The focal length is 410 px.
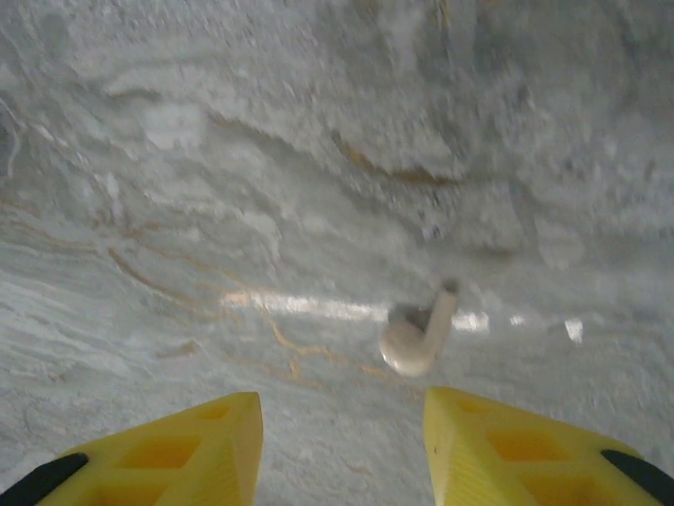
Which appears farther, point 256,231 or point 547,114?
point 256,231

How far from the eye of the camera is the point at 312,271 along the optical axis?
141 millimetres

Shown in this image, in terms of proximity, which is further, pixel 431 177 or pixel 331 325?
pixel 331 325

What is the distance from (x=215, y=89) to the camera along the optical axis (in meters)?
0.127

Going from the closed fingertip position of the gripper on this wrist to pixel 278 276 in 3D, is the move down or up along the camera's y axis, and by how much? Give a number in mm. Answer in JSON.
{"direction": "up", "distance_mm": 27}

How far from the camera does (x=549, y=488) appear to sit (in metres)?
0.059

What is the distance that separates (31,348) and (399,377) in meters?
0.181

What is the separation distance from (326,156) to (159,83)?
6.0cm

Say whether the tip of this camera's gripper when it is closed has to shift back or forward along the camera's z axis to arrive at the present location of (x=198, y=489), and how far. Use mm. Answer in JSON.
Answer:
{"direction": "back", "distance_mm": 37}

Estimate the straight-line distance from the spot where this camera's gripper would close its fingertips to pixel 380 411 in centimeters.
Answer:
6.8

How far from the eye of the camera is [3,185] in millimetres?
166

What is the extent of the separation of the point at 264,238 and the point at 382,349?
5.4cm

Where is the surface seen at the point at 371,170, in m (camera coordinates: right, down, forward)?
(0.010, -0.025, 0.123)

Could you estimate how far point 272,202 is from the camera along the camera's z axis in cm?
13.6

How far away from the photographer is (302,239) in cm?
13.8

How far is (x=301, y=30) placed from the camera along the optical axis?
11.4 centimetres

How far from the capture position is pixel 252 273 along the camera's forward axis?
148mm

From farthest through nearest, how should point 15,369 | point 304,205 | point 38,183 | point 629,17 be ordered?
point 15,369 → point 38,183 → point 304,205 → point 629,17

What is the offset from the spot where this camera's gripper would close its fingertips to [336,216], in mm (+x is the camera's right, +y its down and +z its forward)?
(-2, -47, 38)

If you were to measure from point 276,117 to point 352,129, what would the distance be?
0.94 inches

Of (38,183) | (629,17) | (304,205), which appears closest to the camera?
(629,17)

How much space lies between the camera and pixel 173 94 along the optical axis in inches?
5.17

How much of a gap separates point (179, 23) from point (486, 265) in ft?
0.385

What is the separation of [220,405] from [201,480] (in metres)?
0.025

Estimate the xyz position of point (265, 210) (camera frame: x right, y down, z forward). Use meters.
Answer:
(-0.024, -0.014, 0.137)

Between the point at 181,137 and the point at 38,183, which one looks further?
the point at 38,183

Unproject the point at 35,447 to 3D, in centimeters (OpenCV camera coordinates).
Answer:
(-17.3, 11.1, 23.3)
